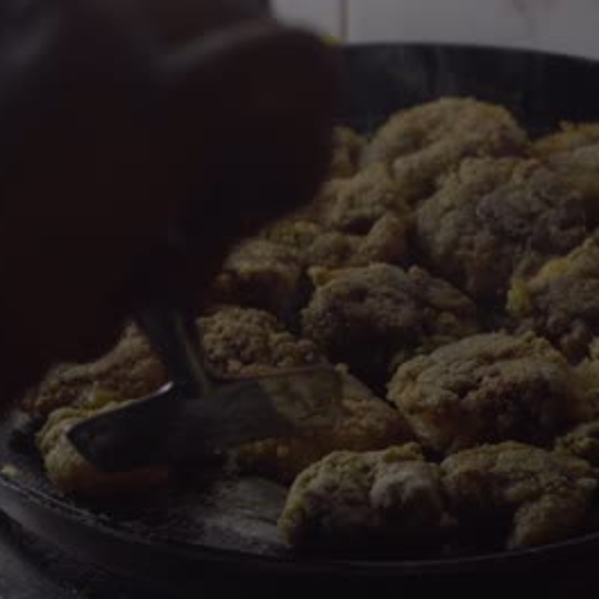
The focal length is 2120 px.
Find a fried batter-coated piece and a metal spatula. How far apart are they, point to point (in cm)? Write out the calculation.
Fried batter-coated piece: at (486, 393), depth: about 71.4 cm
Metal spatula: at (203, 407), depth: about 64.3 cm
Offset across the image: about 9.1 cm
Depth offset = 71.4 - 64.3 = 7.1 cm
Distance = sqrt(offset across the image^2 + depth offset^2) = sqrt(9.1^2 + 7.1^2) = 11.5 cm
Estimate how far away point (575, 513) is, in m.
0.675
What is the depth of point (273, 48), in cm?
48.3
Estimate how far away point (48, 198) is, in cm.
47.3
